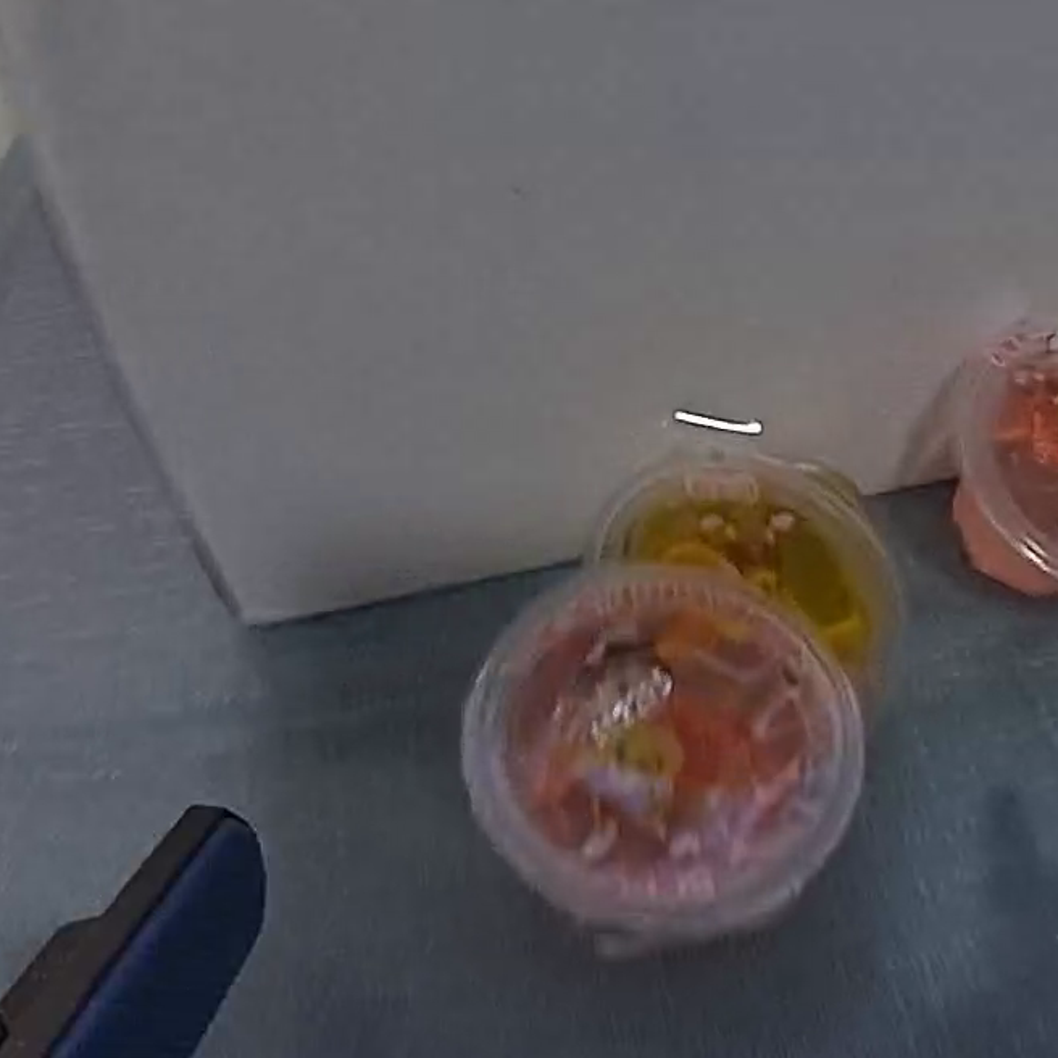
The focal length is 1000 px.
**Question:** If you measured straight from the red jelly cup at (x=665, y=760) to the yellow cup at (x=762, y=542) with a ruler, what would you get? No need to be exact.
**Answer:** It comes to 3 cm.

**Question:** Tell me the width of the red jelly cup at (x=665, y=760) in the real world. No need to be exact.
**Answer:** Approximately 5 cm.

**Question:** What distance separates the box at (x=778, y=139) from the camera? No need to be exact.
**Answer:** Maybe 11 cm.

